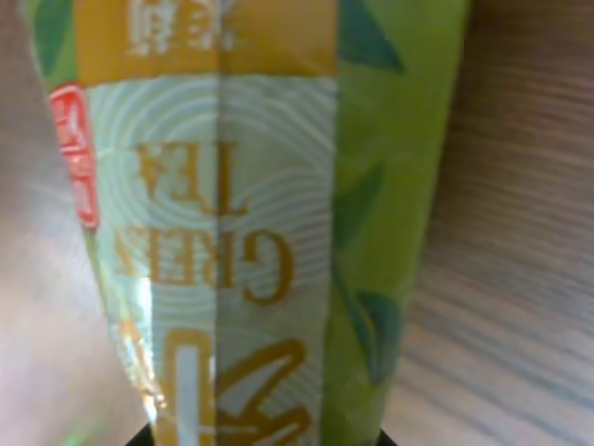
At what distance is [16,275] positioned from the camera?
177 mm

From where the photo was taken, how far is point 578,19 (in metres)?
0.067

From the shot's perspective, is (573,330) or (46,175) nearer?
(573,330)

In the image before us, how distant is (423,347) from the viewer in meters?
0.101

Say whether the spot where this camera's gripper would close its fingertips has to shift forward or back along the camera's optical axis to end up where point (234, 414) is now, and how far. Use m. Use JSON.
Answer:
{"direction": "back", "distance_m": 0.036}

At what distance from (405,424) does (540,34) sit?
0.320 feet

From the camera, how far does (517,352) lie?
0.092 metres

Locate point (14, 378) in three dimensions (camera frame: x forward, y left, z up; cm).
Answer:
(22.9, 17.2, -9.5)

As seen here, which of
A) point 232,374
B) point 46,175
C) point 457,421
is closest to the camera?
point 232,374

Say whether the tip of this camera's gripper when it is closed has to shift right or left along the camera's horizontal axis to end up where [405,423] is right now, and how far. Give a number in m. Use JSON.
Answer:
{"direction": "right", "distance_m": 0.038}

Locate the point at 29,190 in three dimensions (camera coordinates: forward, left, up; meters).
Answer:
(0.147, 0.104, 0.013)

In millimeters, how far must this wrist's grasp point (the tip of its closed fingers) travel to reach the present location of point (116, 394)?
121

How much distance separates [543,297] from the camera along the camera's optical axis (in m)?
0.085

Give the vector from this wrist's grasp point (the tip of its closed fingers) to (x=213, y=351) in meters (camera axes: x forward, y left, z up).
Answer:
(-0.037, 0.004, 0.016)

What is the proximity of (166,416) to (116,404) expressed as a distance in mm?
149

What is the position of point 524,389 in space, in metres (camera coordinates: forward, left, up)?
(0.095, -0.051, -0.038)

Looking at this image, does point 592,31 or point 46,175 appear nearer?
point 592,31

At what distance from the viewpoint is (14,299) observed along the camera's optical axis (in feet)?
0.617

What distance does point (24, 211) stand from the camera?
154 mm

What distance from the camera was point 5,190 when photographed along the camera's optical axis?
0.505ft

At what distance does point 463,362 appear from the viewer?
0.099m

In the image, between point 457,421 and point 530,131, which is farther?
point 457,421

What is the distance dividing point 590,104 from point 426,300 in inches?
1.94

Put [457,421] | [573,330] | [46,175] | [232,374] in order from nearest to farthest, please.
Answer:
1. [232,374]
2. [573,330]
3. [457,421]
4. [46,175]

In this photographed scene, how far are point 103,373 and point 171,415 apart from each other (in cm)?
14.2
